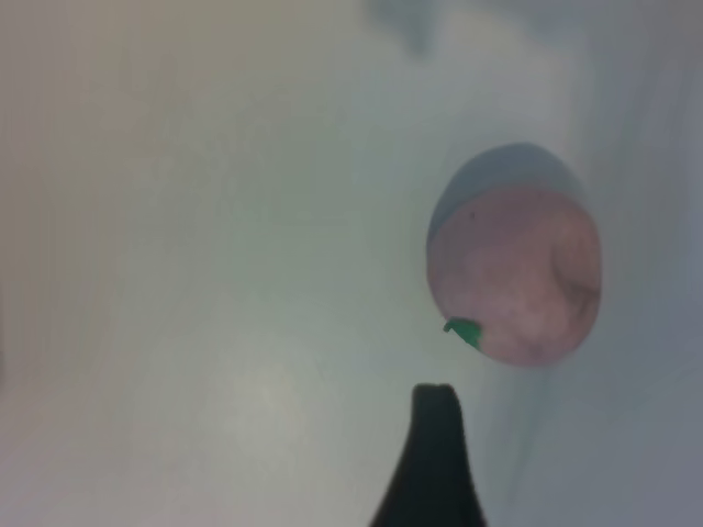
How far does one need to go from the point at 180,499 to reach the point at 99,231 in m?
0.128

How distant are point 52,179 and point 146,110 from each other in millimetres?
49

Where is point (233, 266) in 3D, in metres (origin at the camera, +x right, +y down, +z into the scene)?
(-0.053, 0.007, 0.246)

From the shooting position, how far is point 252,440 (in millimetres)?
260

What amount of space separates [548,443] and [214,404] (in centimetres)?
15.6

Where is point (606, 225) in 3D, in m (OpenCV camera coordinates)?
(0.110, -0.011, 0.248)

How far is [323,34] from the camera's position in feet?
0.762

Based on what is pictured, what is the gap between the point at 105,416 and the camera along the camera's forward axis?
0.255 m

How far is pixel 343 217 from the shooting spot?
0.804ft

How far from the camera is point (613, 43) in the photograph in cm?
23.7

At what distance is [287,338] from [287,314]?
0.037ft

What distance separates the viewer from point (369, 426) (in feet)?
0.856

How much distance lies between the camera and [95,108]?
9.19 inches

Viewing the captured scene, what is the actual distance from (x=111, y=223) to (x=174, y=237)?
2.7 centimetres

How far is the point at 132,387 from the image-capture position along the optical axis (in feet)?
0.830

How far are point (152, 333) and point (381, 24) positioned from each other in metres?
0.164

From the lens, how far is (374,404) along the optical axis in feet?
0.851

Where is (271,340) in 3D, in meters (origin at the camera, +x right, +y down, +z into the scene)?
(-0.037, 0.040, 0.253)
